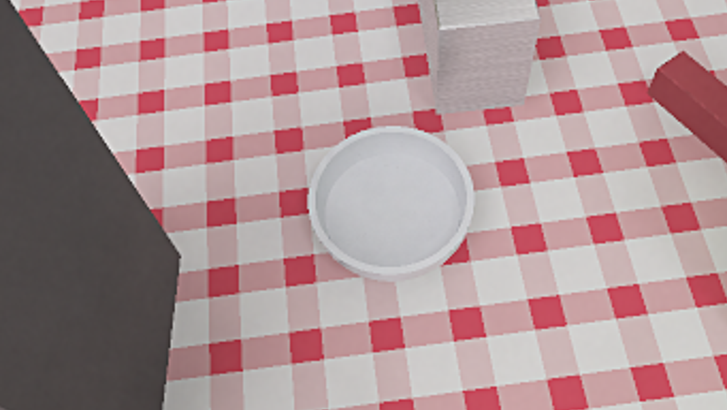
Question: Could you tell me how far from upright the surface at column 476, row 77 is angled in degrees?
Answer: 0 degrees

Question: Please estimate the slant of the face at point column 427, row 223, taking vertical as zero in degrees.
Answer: 90 degrees

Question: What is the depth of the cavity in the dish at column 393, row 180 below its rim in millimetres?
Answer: 14mm

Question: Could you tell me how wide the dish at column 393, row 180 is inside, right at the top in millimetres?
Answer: 61mm

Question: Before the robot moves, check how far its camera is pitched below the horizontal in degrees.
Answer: 63 degrees

